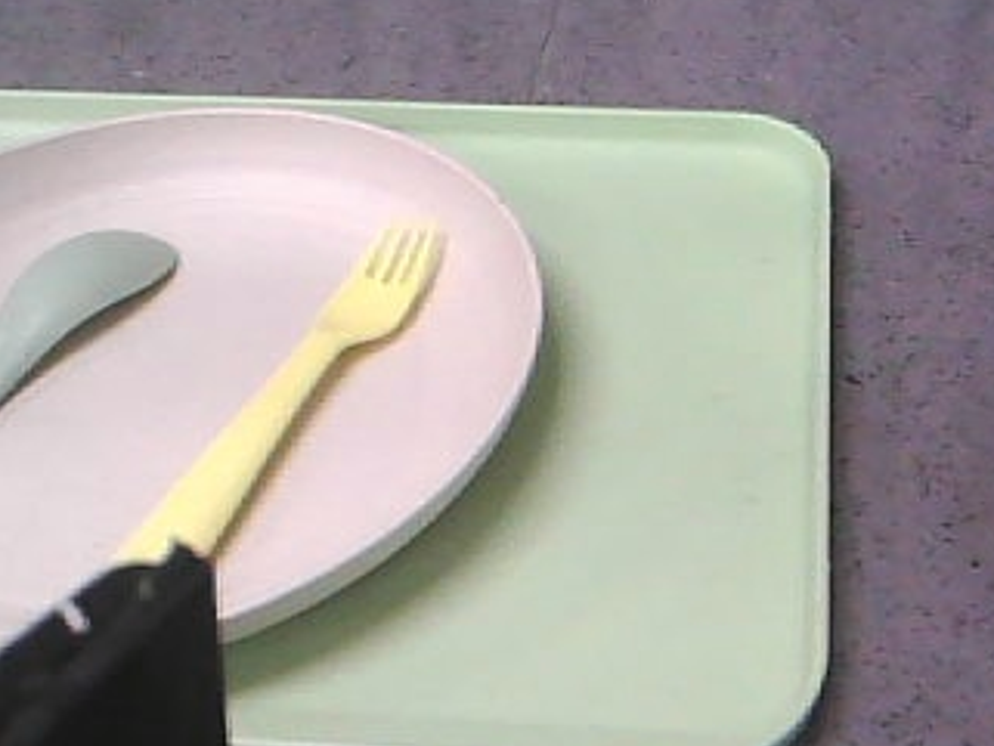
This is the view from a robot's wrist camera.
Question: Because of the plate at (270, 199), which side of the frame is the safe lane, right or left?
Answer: Right

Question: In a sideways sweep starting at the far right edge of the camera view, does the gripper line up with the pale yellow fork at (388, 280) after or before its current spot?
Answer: After

